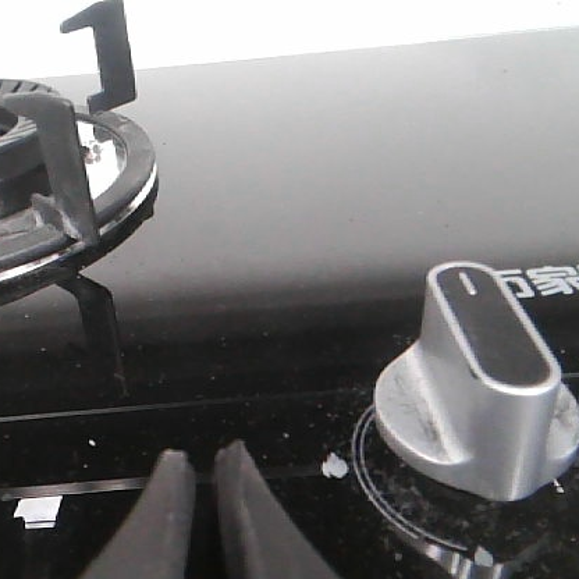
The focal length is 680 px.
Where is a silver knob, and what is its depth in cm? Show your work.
Location: (483, 389)
Opposite edges: (445, 483), (525, 316)
Span in pixels = √((525 - 445)² + (483 - 316)²) = 185 px
Real span ≈ 3.9 cm
Distance from the camera = focal length × real span / span in pixels = 680 × 3.9 / 185 = 14.3 cm
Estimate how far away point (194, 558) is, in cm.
8.7
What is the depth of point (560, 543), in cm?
14.2
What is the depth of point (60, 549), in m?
0.15
